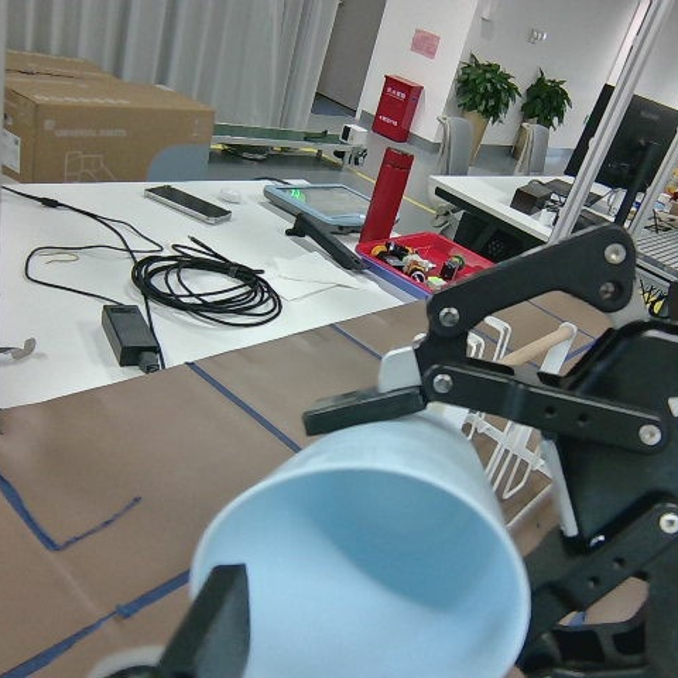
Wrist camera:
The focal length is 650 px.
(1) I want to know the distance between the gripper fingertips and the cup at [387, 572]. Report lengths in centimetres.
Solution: 3.5 centimetres
